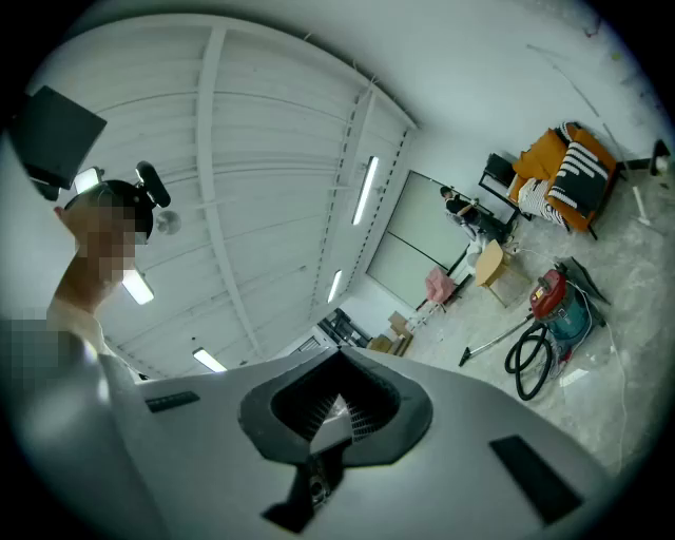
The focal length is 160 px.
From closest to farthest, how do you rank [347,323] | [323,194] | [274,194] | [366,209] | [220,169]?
[220,169], [274,194], [323,194], [366,209], [347,323]

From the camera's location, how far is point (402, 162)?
3230mm

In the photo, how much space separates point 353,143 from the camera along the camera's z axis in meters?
1.948

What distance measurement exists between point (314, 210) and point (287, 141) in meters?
1.120

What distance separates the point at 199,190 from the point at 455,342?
3.683 meters

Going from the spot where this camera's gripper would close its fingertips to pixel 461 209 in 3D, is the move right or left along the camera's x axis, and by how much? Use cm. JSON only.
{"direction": "right", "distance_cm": 215.8}

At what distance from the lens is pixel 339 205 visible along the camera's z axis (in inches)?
103.41

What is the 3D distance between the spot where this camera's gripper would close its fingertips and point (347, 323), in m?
7.395

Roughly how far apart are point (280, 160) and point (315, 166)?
557 millimetres

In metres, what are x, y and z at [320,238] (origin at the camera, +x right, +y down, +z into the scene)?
(-0.348, -0.616, 2.989)

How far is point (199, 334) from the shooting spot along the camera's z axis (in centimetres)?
189.1

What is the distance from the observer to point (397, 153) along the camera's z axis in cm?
312.1

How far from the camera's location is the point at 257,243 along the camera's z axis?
1992mm

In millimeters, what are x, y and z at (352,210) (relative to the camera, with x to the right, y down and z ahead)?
(305, -1287, 3241)

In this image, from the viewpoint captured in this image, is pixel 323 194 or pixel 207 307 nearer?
pixel 207 307

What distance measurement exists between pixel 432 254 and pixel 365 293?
9.000 ft

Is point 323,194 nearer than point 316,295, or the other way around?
point 323,194

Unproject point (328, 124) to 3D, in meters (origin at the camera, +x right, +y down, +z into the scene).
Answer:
(-0.126, -1.882, 1.626)

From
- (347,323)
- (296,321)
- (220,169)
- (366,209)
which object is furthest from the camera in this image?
(347,323)

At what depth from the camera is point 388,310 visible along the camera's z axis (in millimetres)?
5388

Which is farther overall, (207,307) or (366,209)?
(366,209)

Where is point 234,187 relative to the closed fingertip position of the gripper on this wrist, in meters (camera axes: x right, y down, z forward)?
(-1.047, -0.909, 1.241)

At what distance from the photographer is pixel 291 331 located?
439.6 cm

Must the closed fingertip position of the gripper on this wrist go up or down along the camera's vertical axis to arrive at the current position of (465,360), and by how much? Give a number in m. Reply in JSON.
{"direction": "down", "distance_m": 1.008}

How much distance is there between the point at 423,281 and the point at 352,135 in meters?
3.986

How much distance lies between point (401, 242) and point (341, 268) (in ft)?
6.135

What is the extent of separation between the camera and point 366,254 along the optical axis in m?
5.048
